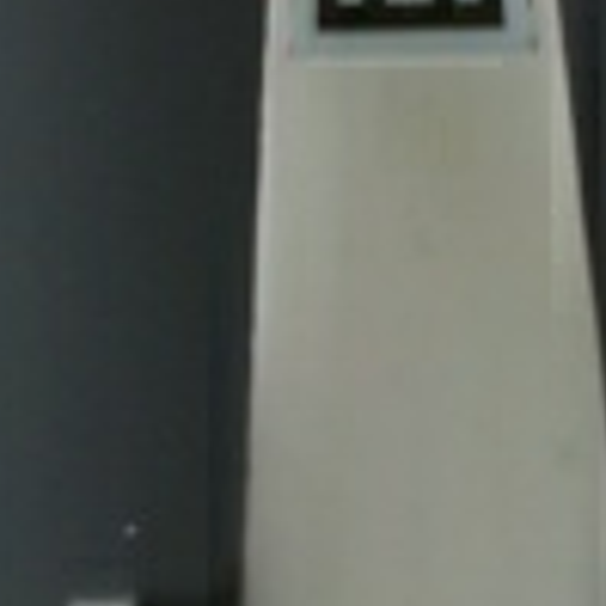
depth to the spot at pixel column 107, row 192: 0.279 m
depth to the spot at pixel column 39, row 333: 0.298 m
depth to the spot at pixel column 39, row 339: 0.299 m
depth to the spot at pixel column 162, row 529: 0.327 m
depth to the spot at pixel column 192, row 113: 0.269 m
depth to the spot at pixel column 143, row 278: 0.290 m
